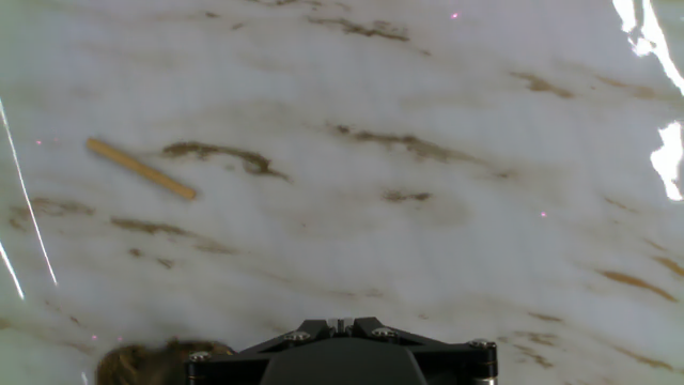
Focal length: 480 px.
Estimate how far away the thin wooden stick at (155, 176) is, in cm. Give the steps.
Actual span ≈ 10.3 cm
Endpoints: (87, 141), (194, 196)
Span in pixels = √((194 - 87)² + (196 - 141)²) = 120 px
Distance = focal length · actual span / span in pixels = 480 · 10.3 / 120 = 41.2 cm
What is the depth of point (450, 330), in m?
0.420
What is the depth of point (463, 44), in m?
0.418
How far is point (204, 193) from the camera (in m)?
0.419
